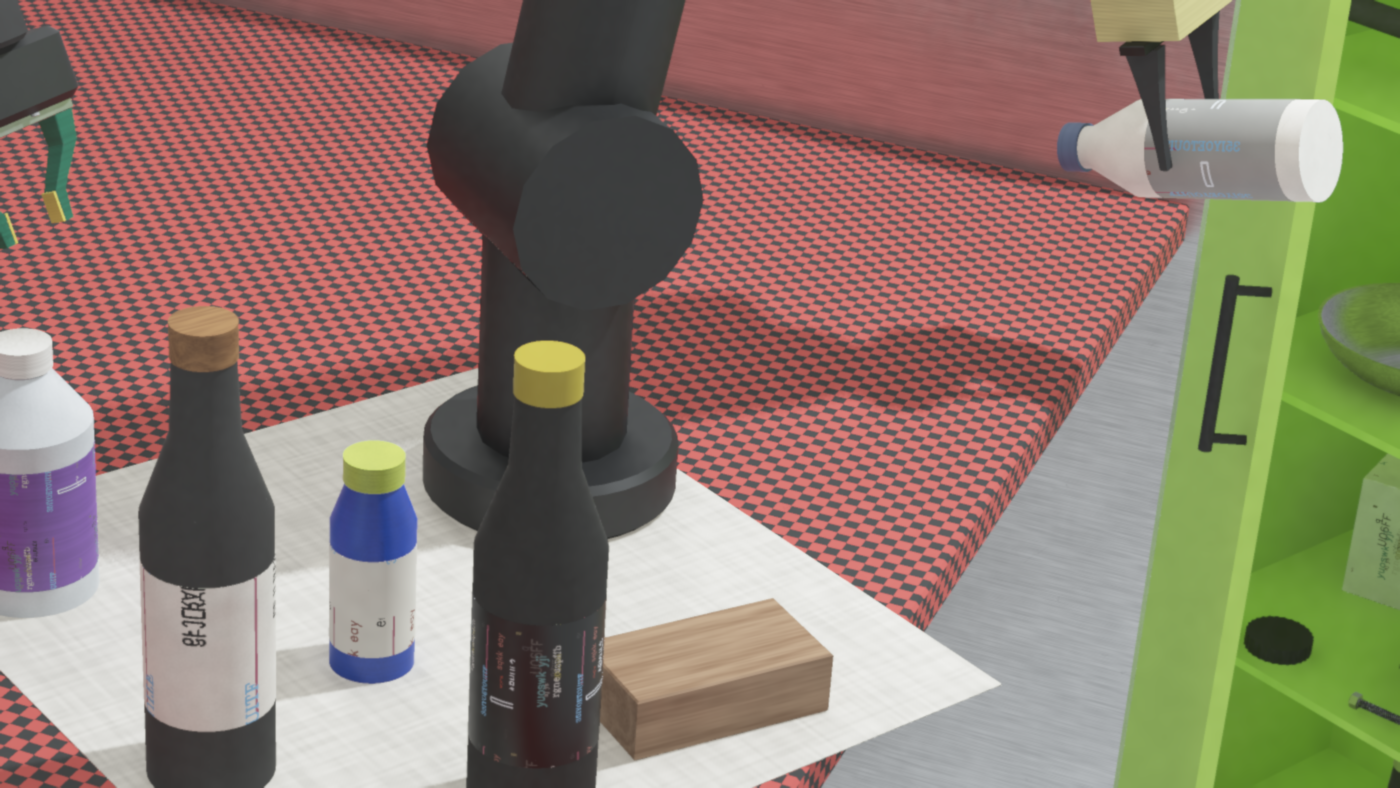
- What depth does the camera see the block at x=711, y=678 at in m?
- 1.4m
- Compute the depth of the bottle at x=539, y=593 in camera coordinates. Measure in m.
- 1.2m
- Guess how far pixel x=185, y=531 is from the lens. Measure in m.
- 1.2m
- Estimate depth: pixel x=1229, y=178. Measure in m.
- 1.7m
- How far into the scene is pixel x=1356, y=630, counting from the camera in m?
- 2.6m
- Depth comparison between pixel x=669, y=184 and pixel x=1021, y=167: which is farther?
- pixel x=1021, y=167
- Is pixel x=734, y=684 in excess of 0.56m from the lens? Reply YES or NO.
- YES
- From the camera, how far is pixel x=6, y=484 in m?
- 1.4m
